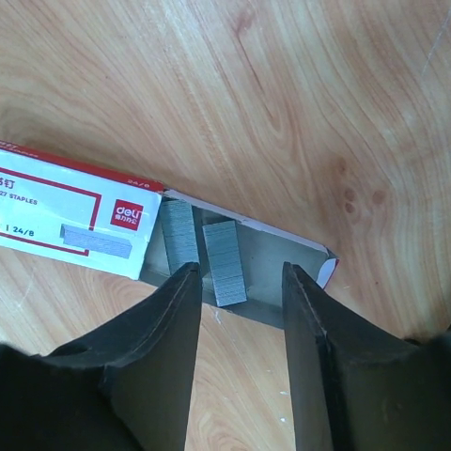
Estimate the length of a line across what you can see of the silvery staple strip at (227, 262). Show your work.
Actual span: about 1.2 cm
Edges: (210, 266), (239, 261)
Span in the image = sqrt((239 - 210)^2 + (266 - 261)^2) = 29 px
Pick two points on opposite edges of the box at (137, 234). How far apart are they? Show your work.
Actual span: about 3.8 cm
Edges: (126, 276), (153, 181)
Span in the image = sqrt((153 - 126)^2 + (276 - 181)^2) = 99 px
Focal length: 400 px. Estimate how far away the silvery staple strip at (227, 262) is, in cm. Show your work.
Depth = focal length * actual span / span in the image = 400 * 1.2 / 29 = 16.6 cm
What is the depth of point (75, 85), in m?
0.145
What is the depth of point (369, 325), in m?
0.087
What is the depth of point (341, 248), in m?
0.161
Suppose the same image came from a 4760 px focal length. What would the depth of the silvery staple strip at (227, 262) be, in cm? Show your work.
Depth = focal length * actual span / span in the image = 4760 * 1.2 / 29 = 197.0 cm
